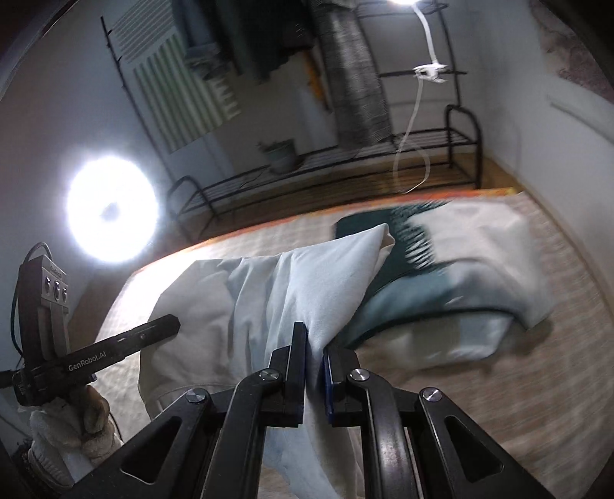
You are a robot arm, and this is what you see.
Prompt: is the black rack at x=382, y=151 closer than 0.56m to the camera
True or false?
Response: false

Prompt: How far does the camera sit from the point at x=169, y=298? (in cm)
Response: 19.0cm

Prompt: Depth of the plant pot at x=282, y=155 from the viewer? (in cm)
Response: 91.1cm

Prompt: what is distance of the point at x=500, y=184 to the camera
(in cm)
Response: 84.4cm

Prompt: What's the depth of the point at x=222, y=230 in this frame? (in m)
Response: 1.221m

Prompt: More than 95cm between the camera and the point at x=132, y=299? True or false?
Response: false

